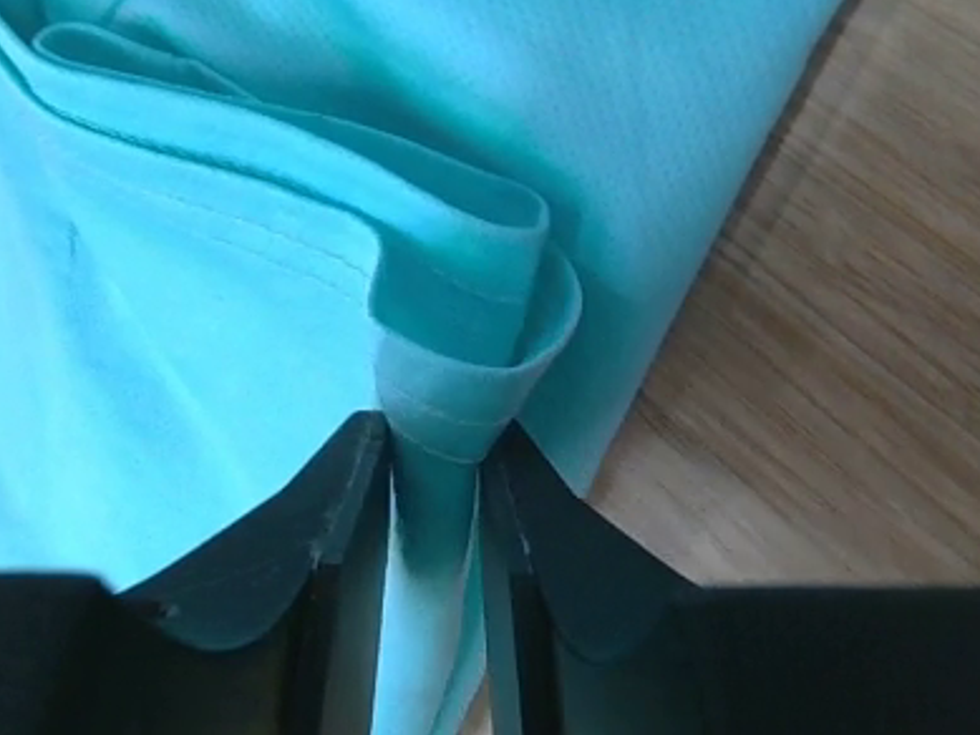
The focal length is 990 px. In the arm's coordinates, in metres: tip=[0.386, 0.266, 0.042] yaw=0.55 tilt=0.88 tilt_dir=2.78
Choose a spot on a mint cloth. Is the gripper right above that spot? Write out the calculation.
Mint cloth: at (318, 66)
Where the gripper would land: (522, 394)
Error right in the image ~ -0.026 m
Error up in the image ~ 0.055 m
Image right, in the arm's axes = (cos(yaw), sin(yaw)) = (cos(0.55), sin(0.55)) = (0.853, 0.523)
Image up, in the arm's axes = (-sin(yaw), cos(yaw)) = (-0.523, 0.853)
Move = error right * image right + error up * image up = -0.026 * (0.853, 0.523) + 0.055 * (-0.523, 0.853) = (-0.051, 0.033) m
Goal = tip + move = (0.386, 0.266) + (-0.051, 0.033) = (0.335, 0.299) m
Length of the move = sqrt((-0.051)**2 + 0.033**2) = 0.061 m
Lined up (within 0.02 m)? 0.061 >= 0.02, so no
